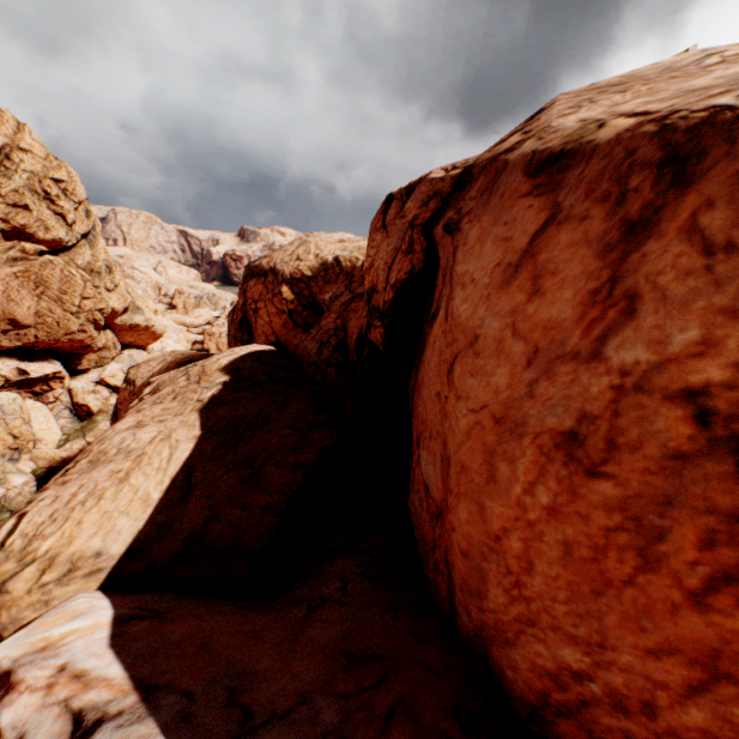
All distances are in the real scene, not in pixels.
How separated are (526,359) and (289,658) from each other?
5936mm

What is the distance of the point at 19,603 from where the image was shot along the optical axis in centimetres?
868

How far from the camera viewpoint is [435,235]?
9.78 metres

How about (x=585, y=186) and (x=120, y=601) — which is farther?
(x=120, y=601)

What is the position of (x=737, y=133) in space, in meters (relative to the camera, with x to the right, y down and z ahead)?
(3.14, -2.02, 3.28)

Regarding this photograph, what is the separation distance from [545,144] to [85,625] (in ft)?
37.1

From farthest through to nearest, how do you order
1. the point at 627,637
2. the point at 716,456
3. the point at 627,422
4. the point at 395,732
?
the point at 395,732 → the point at 627,637 → the point at 627,422 → the point at 716,456

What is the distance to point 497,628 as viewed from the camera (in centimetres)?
542

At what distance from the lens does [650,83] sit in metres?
7.58

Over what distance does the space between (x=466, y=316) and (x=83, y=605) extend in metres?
8.96

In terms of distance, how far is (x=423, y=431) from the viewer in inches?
375

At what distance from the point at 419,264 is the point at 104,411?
4597cm

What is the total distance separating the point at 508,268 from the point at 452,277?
2455 millimetres

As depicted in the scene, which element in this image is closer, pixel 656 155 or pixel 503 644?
pixel 656 155

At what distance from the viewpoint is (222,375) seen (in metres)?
15.5

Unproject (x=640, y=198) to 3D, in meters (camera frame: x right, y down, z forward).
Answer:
(2.82, -1.79, 4.00)

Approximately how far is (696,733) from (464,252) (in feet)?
24.9

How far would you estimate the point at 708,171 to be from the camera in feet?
11.1

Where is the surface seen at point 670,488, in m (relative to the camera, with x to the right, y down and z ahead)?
(2.79, 1.10, 3.57)

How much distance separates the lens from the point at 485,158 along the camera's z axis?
884cm

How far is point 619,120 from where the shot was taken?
509 cm

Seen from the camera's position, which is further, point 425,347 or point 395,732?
point 425,347

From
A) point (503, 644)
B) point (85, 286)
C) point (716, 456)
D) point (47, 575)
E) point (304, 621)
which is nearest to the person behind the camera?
point (716, 456)
